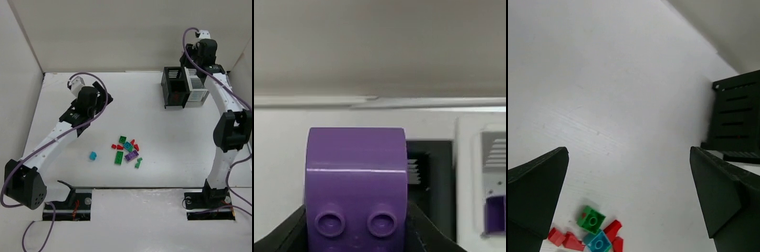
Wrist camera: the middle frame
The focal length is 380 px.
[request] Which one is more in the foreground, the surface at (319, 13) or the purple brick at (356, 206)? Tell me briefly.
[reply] It looks like the purple brick at (356, 206) is nearer.
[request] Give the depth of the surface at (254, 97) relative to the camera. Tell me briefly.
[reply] Estimated at 48 centimetres.
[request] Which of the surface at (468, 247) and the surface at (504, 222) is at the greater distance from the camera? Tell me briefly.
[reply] The surface at (504, 222) is further.
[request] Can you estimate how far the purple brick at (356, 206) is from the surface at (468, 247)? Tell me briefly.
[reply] approx 15 centimetres
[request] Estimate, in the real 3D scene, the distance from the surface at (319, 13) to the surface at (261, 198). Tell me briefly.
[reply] Around 21 centimetres, point to point.
